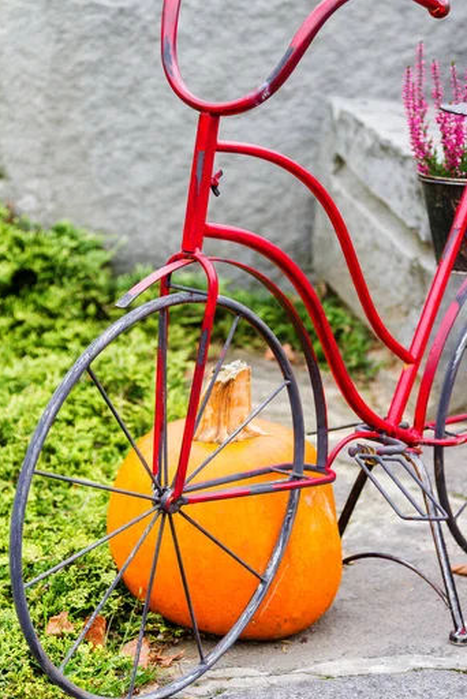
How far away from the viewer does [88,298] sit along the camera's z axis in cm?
489

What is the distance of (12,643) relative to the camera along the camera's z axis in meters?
2.53

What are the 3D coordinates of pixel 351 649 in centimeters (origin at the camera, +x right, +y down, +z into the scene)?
(28, 71, 269)

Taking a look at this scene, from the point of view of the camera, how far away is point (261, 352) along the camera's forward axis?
487 centimetres

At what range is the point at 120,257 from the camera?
505 centimetres

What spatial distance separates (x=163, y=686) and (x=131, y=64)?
304 centimetres

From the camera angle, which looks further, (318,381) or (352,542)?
(352,542)

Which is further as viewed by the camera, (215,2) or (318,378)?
(215,2)

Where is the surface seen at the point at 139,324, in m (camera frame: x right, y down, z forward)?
(-0.40, -0.11, 4.84)

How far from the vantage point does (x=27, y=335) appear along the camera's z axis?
4734 mm

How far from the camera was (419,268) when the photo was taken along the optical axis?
412 centimetres

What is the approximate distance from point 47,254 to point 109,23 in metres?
1.02

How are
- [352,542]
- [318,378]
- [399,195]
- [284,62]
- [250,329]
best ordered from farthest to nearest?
[250,329] → [399,195] → [352,542] → [318,378] → [284,62]

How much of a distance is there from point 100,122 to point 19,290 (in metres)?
0.81

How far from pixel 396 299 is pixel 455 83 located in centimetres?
130

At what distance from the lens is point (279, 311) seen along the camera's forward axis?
496 centimetres

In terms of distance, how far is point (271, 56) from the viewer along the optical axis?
480cm

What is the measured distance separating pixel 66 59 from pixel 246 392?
8.62 feet

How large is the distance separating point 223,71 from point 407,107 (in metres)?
1.69

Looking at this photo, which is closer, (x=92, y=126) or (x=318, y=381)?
(x=318, y=381)

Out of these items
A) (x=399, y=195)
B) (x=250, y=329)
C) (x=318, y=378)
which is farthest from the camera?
(x=250, y=329)

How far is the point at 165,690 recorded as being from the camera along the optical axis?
2394 mm

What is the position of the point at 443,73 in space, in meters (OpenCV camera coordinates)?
(0.90, -1.18, 4.80)
